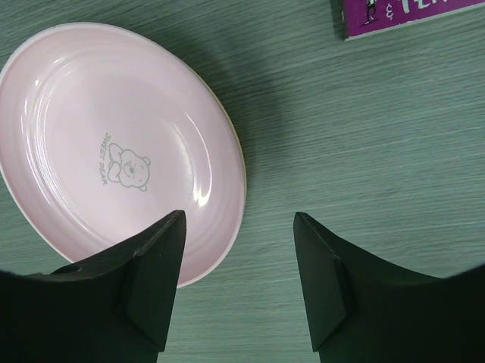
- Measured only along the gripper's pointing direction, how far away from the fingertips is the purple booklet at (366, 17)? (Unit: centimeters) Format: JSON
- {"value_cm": 8.7}
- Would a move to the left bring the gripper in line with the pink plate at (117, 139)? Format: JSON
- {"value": true}
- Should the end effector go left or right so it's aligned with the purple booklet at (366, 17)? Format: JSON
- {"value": "right"}
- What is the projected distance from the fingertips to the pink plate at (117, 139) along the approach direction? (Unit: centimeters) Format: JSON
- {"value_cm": 8.5}
